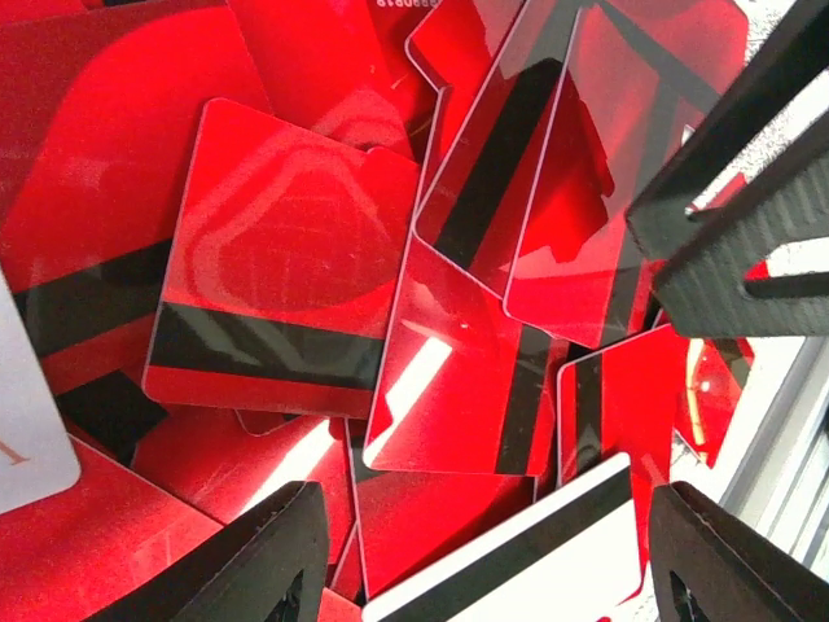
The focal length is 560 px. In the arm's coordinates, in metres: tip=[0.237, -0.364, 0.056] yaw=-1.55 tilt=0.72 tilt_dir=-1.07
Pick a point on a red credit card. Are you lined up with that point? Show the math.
Red credit card: pixel (289, 242)
Going straight down, the gripper lands at: (396, 453)
Error right in the picture ≈ -0.020 m
Error up in the picture ≈ 0.046 m
Picture right, in the arm's axes = (cos(yaw), sin(yaw)) = (cos(-1.55), sin(-1.55)) = (0.021, -1.000)
Picture up, in the arm's axes = (-sin(yaw), cos(yaw)) = (1.000, 0.021)
Move = error right × picture right + error up × picture up = -0.020 × (0.021, -1.000) + 0.046 × (1.000, 0.021) = (0.046, 0.021) m
Goal = tip + move = (0.237, -0.364) + (0.046, 0.021) = (0.283, -0.343) m
Distance to move = √(0.046² + 0.021²) = 0.051 m
Lined up (within 0.02 m)? 0.051 ≥ 0.02, so no
